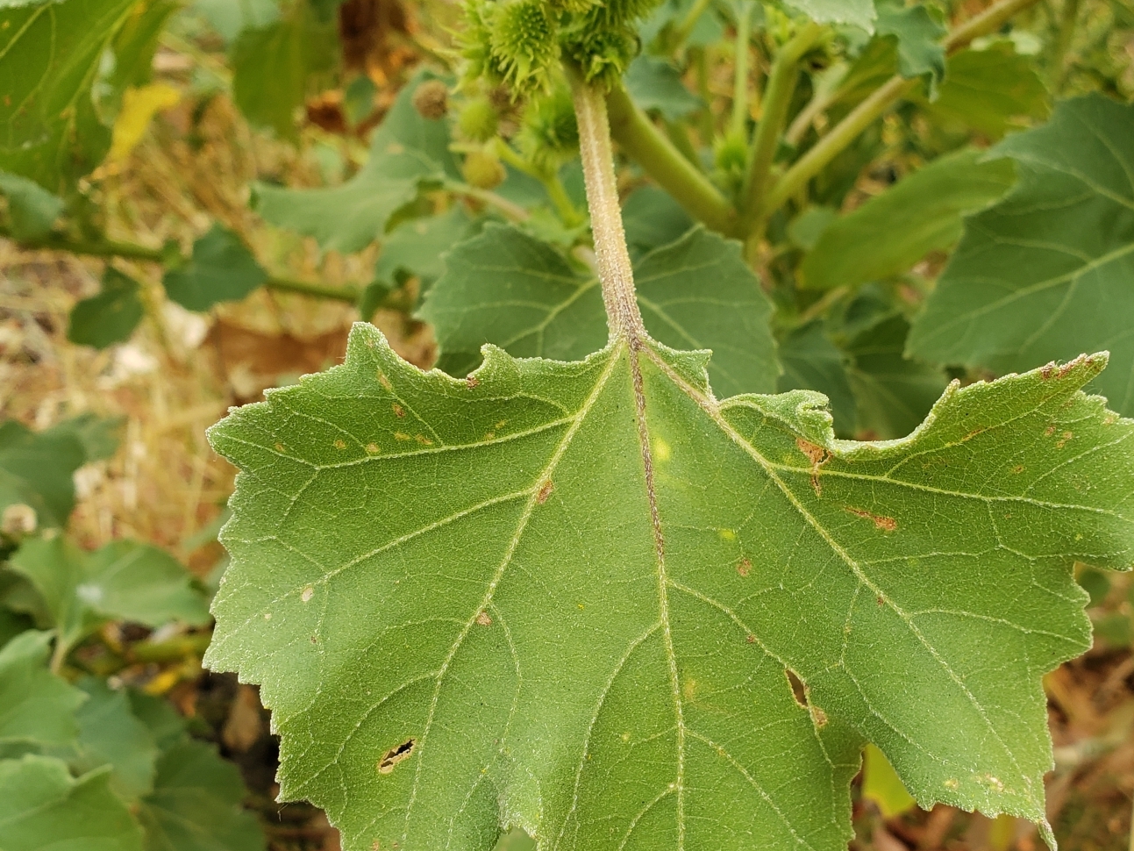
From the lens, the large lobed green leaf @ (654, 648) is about 23.7cm away.
